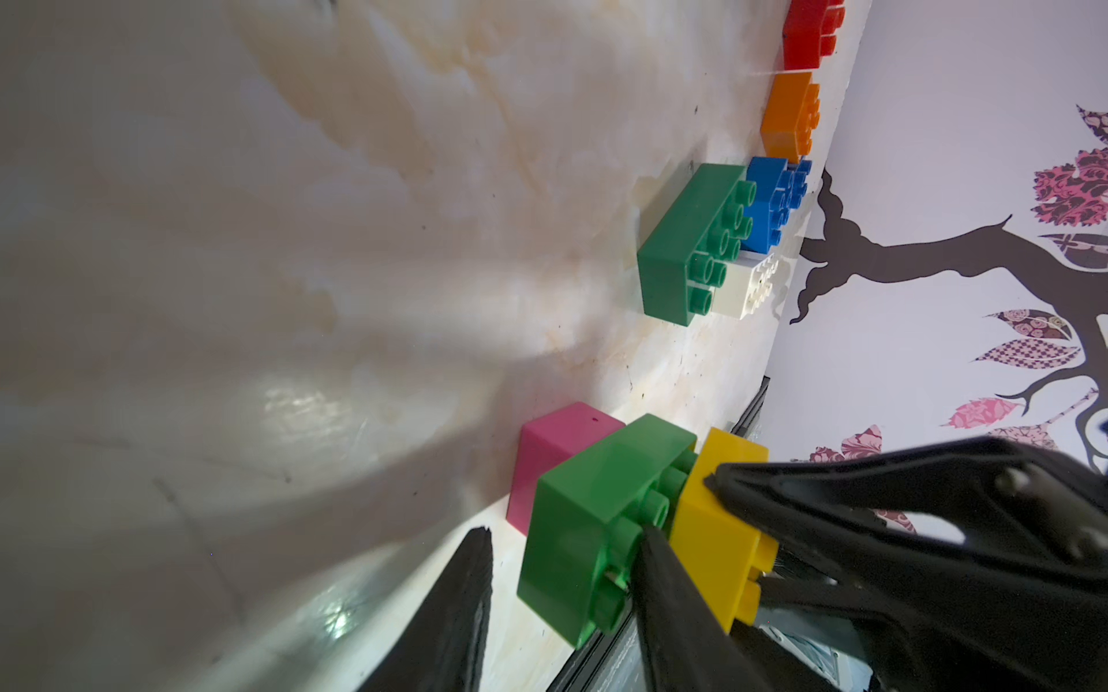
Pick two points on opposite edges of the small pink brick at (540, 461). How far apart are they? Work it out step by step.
Real size ≈ 3.6 cm
Edge pixels: (509, 496), (591, 407)
Size in pixels = √((591 − 509)² + (496 − 407)²) = 121 px
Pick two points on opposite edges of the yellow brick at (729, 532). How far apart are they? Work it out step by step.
Real size ≈ 2.8 cm
Edge pixels: (675, 514), (777, 548)
Size in pixels = √((777 − 675)² + (548 − 514)²) = 108 px
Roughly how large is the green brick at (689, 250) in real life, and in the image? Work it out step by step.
Real size ≈ 6.8 cm
Edge pixels: (654, 317), (735, 165)
Size in pixels = √((735 − 654)² + (317 − 165)²) = 172 px
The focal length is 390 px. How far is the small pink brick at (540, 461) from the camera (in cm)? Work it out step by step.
Depth = focal length × real size / size in pixels = 390 × 3.6 / 121 = 11.6 cm
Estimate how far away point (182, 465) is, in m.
0.05
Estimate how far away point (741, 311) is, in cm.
23.7
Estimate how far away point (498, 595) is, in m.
0.12
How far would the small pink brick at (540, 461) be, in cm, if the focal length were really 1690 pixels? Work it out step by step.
Depth = focal length × real size / size in pixels = 1690 × 3.6 / 121 = 50.3 cm
